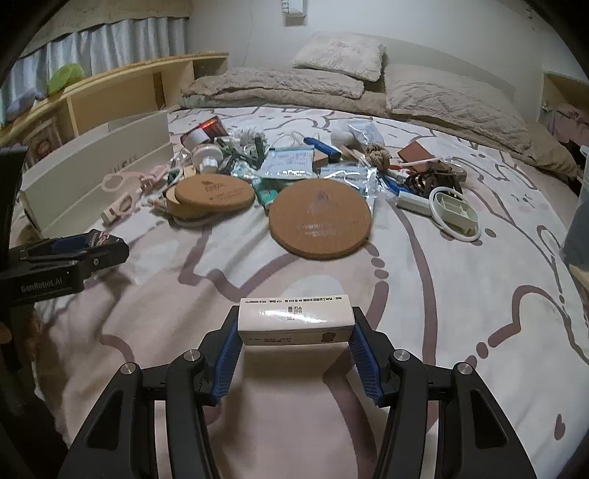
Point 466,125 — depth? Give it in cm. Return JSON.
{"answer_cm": 56.8}

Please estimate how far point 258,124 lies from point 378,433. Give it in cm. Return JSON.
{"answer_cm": 65.9}

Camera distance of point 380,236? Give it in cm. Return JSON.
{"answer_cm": 21.0}

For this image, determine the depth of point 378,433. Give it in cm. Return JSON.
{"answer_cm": 8.8}

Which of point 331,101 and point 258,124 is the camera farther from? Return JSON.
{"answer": "point 331,101"}

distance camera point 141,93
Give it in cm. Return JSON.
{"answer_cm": 77.8}

